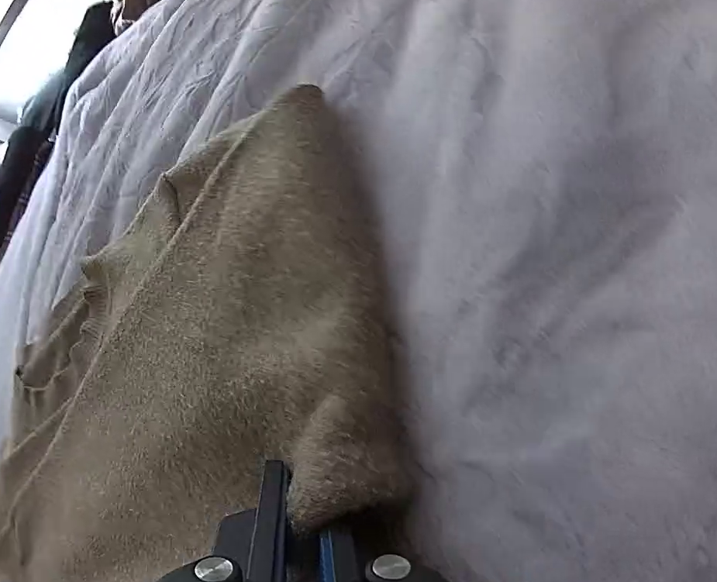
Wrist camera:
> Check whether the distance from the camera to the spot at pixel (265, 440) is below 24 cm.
yes
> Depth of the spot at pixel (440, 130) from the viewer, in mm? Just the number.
122
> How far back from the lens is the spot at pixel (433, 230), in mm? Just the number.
112
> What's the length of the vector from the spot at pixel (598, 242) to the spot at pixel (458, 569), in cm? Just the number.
6.6
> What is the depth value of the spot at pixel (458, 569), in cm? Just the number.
7.8
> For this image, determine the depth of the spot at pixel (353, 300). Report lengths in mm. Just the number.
115
